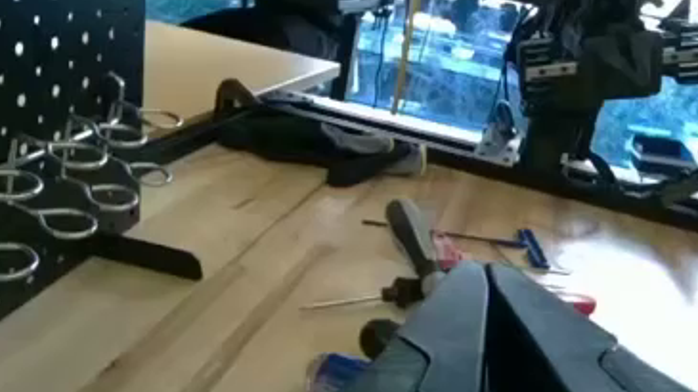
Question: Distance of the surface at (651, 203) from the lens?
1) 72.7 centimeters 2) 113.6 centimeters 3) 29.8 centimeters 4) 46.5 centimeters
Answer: 1) 72.7 centimeters

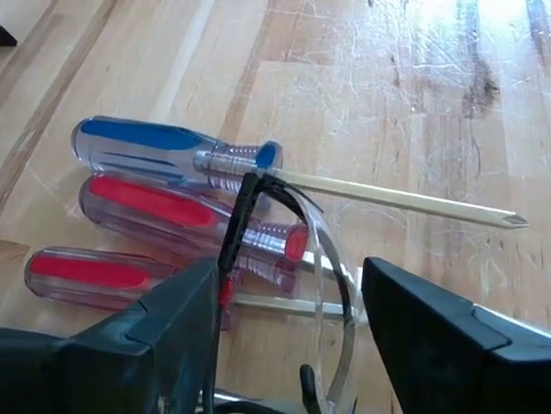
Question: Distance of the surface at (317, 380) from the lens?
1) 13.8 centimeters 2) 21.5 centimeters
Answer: 1) 13.8 centimeters

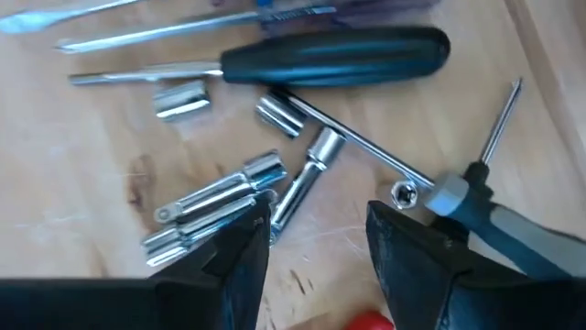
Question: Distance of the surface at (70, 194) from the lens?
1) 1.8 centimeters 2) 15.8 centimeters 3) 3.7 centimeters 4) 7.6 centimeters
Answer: 2) 15.8 centimeters

